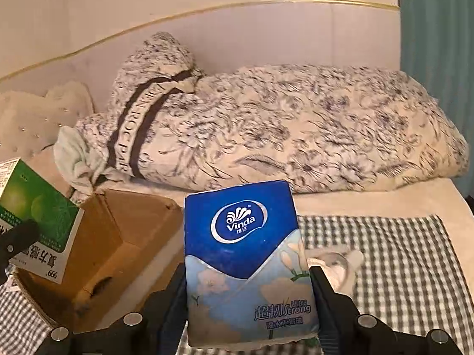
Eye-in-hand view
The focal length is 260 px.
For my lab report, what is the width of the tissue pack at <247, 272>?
about 50 millimeters
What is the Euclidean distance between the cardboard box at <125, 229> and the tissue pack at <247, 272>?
about 511 millimeters
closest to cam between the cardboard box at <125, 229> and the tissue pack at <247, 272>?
the tissue pack
